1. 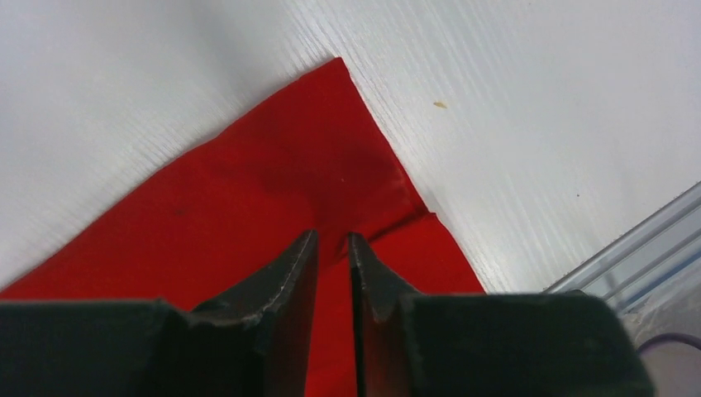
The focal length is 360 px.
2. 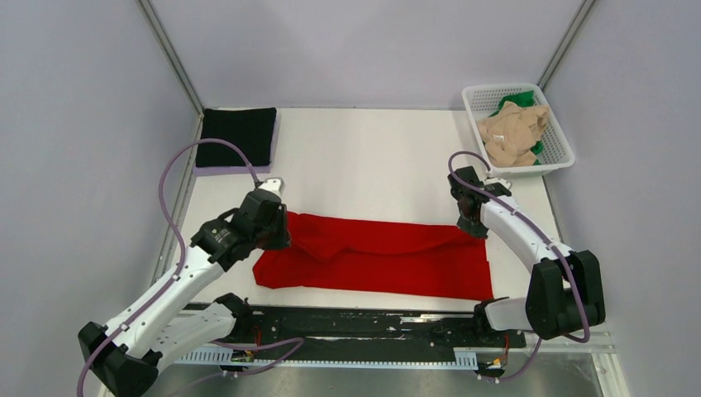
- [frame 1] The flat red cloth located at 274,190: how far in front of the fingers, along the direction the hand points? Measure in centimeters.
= 4.5
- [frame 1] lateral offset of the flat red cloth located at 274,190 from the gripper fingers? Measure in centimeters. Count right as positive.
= -3.4
